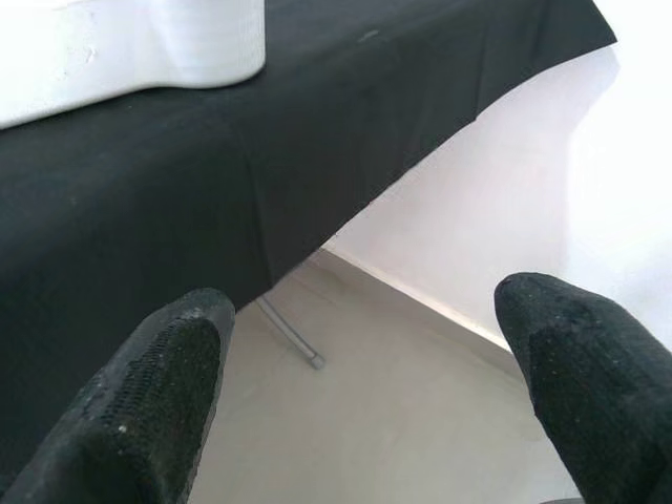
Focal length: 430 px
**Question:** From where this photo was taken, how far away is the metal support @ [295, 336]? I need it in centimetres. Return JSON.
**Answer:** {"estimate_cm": 101}

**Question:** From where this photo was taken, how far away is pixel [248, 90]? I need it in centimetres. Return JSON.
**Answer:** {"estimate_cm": 21}

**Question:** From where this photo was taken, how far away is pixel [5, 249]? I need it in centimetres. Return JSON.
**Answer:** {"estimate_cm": 14}

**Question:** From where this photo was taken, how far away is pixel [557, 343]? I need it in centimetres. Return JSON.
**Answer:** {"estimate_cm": 7}

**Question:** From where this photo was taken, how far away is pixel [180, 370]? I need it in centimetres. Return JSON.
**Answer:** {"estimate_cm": 7}

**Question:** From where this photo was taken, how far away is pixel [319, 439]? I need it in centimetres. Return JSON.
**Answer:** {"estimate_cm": 86}

